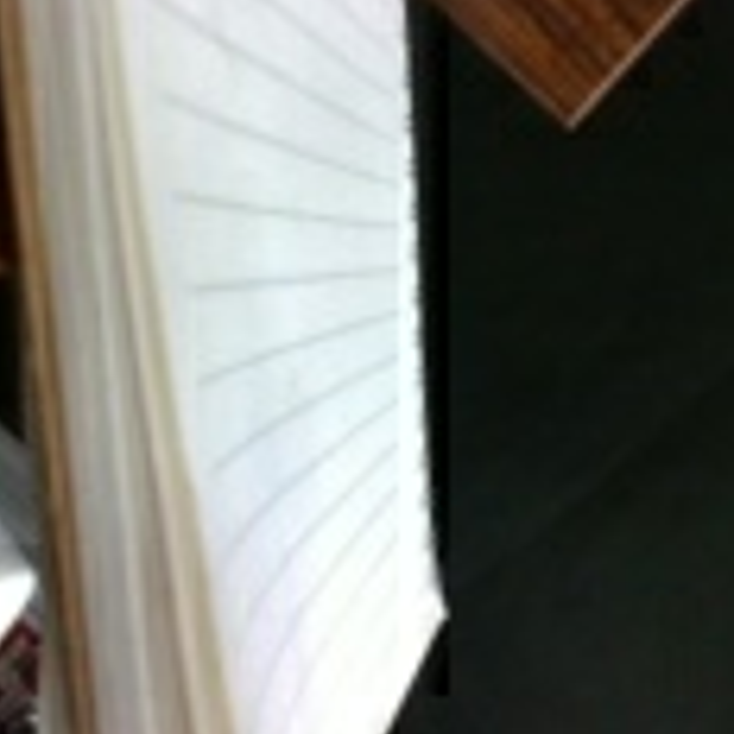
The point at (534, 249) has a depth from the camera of 487mm.
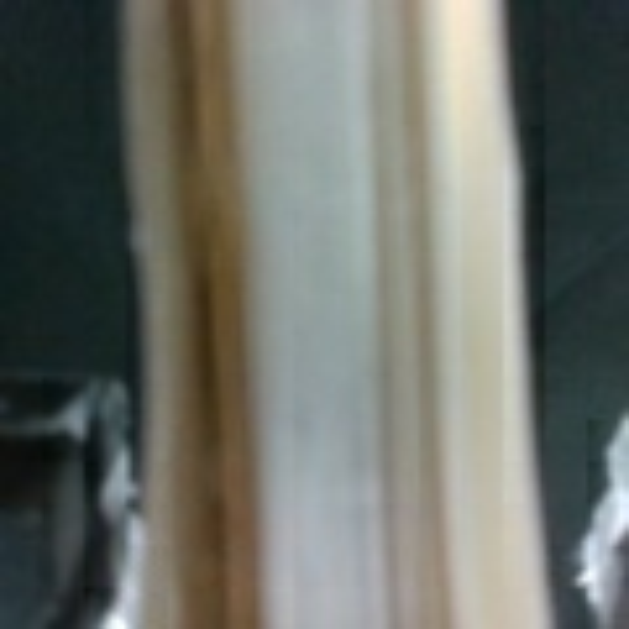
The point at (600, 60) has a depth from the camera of 421mm.
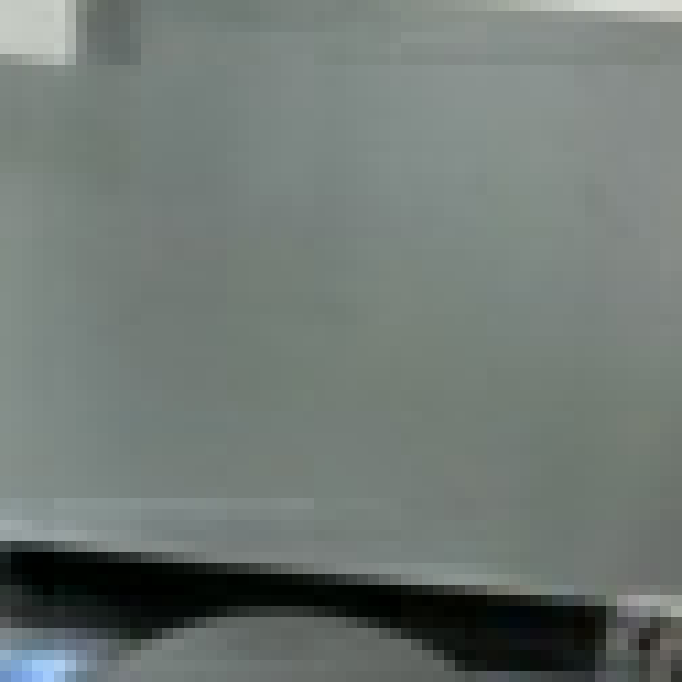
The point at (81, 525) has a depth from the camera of 313mm.
